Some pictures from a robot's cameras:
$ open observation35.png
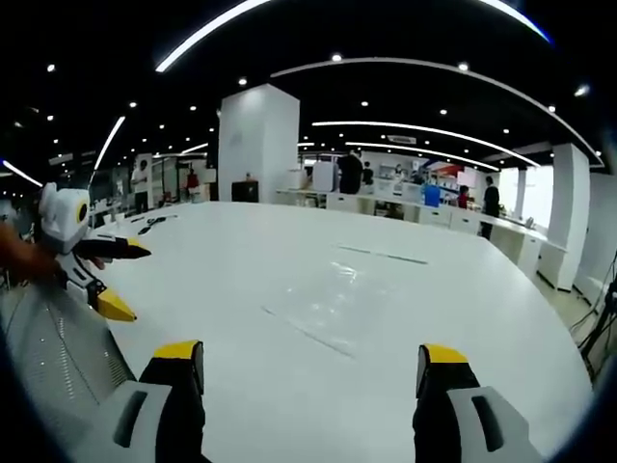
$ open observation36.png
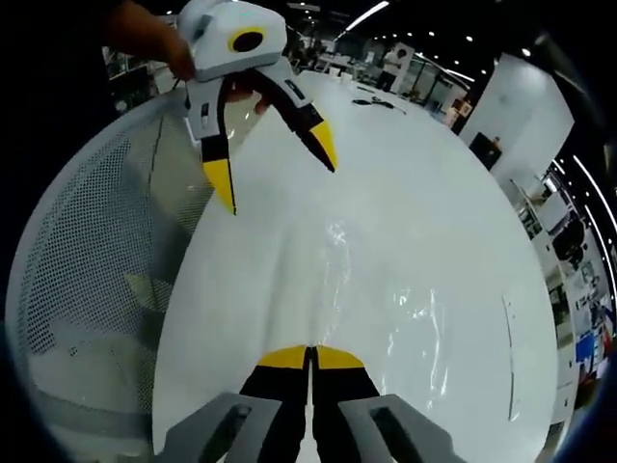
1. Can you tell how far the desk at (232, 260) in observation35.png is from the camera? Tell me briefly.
About 0.49 m.
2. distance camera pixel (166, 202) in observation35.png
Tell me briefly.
Depth: 4.80 m.
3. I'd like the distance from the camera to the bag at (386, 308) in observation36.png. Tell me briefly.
About 0.22 m.
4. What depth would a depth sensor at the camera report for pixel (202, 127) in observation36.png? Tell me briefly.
0.12 m.
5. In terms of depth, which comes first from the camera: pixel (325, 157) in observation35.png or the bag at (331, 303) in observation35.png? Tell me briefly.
The bag at (331, 303) in observation35.png is in front.
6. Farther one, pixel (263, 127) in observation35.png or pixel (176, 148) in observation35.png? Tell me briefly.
Pixel (176, 148) in observation35.png is farther.
